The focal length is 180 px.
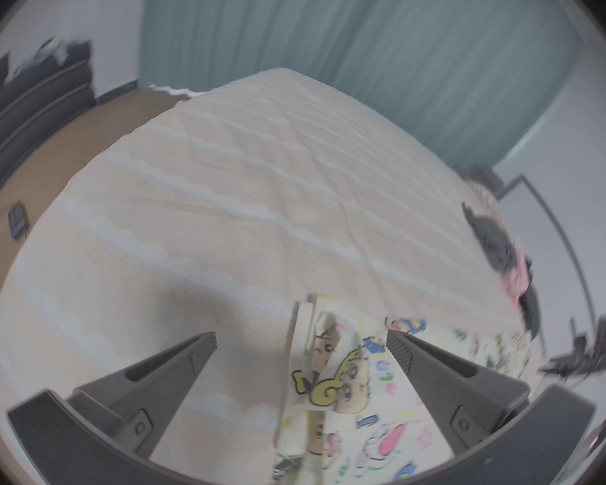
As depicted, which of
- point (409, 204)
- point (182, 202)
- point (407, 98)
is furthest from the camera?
point (407, 98)

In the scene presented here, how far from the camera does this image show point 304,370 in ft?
0.334

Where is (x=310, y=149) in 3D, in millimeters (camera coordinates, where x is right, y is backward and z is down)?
(12, -281, -151)

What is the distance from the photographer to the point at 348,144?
14.24 inches

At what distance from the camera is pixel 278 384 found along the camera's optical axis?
0.332ft

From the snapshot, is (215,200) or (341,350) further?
(215,200)

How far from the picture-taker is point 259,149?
0.754ft

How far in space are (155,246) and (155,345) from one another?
0.073 metres

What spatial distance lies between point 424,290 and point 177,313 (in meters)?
0.267

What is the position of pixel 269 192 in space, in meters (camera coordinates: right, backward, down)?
(-0.036, -0.193, -0.054)

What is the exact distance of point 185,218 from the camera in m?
0.140

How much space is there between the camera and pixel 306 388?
9.2 cm

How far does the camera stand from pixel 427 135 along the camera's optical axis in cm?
119.9

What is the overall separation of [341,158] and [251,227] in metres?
0.229

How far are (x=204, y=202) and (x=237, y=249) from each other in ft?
0.192

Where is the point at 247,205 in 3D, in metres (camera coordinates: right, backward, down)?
(-0.054, -0.172, -0.036)

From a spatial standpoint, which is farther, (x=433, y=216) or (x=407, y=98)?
(x=407, y=98)

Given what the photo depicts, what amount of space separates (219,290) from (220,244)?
3.9 centimetres

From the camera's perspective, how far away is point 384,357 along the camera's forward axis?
0.414 feet

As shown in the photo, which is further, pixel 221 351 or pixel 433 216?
pixel 433 216

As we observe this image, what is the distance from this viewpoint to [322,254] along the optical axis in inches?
6.82

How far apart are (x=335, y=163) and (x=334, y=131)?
0.155 metres

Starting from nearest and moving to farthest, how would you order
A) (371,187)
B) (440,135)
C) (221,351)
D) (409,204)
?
1. (221,351)
2. (371,187)
3. (409,204)
4. (440,135)
